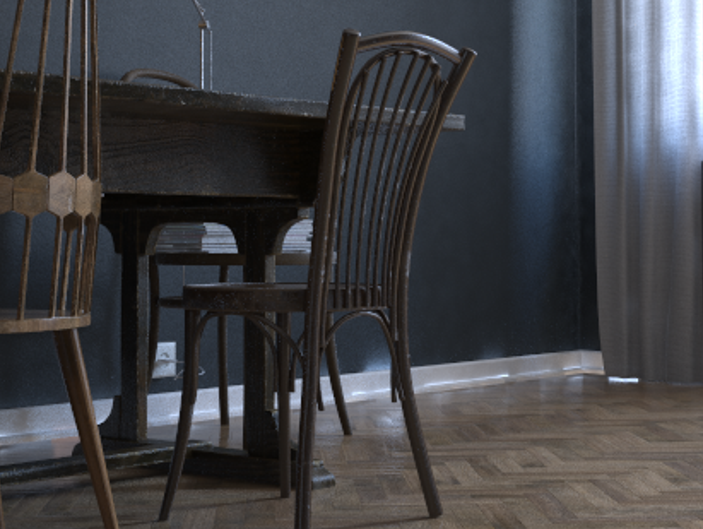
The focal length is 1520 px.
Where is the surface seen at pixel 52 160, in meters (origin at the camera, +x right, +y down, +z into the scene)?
(-0.50, -0.17, 2.54)

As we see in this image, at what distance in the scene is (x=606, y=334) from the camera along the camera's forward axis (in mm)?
5210

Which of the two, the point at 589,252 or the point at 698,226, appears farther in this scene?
the point at 589,252

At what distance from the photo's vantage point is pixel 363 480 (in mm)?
3068

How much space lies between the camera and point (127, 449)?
10.2ft

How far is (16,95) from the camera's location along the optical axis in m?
2.25

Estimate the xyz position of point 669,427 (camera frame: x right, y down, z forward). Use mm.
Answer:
(815, 415, 3882)

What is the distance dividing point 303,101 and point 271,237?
47 cm

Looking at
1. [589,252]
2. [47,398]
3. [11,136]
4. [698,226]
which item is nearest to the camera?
[11,136]

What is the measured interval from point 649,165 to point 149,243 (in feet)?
7.59

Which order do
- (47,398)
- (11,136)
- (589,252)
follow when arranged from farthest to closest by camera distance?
(589,252)
(47,398)
(11,136)

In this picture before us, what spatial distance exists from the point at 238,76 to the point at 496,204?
4.12 ft

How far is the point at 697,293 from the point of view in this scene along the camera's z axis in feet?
16.5

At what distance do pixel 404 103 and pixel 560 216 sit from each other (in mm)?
936

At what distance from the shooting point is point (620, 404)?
4409mm

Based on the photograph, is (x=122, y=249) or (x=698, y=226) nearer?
(x=122, y=249)

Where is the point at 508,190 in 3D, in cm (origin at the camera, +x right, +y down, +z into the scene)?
(54, -25, 519)

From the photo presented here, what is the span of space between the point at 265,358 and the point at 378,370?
65.5 inches

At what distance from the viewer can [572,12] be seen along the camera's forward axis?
5.48 meters

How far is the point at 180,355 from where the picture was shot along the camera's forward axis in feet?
13.4

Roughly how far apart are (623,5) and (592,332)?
1180 mm

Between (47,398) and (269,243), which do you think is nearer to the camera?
(269,243)

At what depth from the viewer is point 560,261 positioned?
5.43 meters
